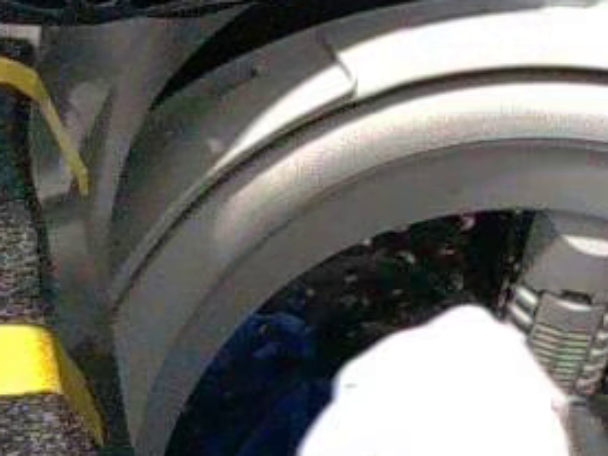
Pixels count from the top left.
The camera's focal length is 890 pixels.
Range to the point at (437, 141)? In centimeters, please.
40.8
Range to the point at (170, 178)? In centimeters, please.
36.2
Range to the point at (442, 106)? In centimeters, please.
40.3
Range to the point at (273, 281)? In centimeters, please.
42.0
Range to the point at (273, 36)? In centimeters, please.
39.9
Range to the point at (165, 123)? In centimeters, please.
36.1
